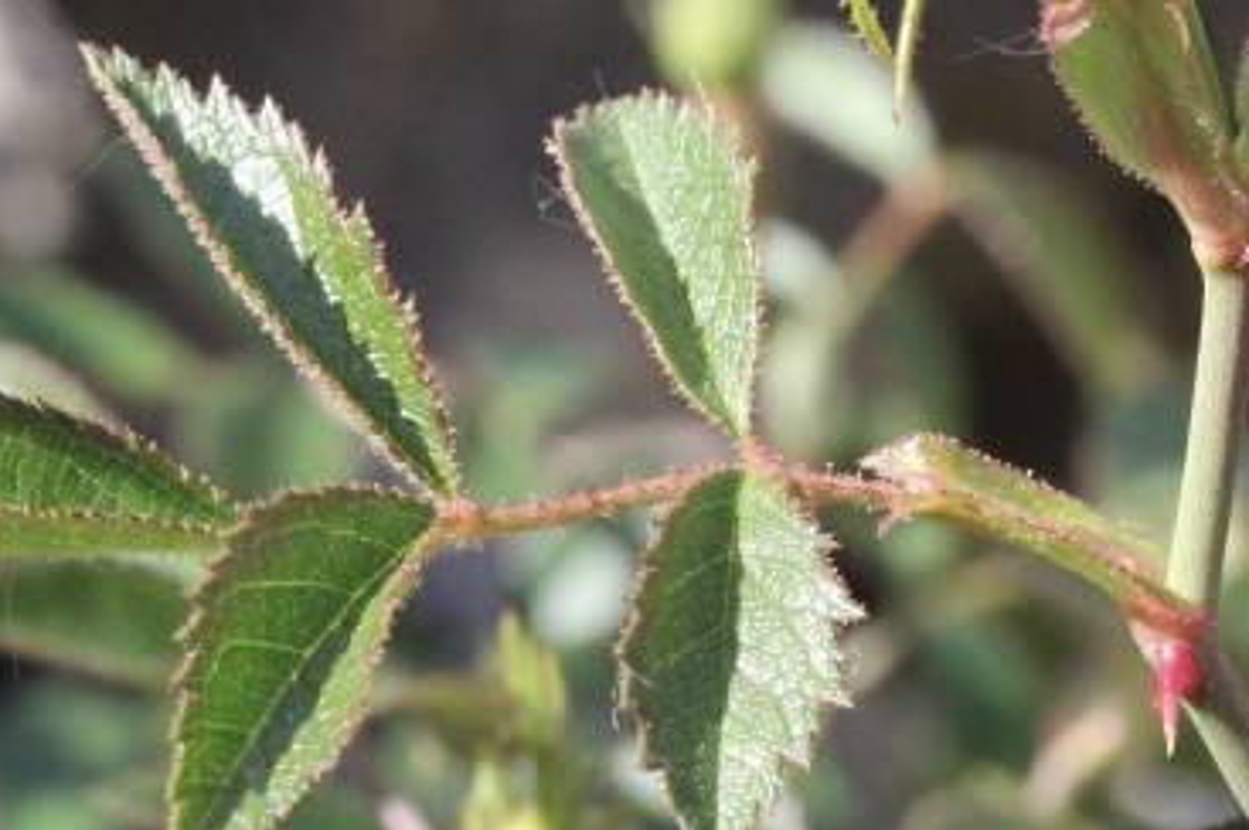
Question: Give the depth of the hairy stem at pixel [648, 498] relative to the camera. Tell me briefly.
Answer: Along the camera's viewing axis, the hairy stem at pixel [648, 498] is 14.7 cm out.

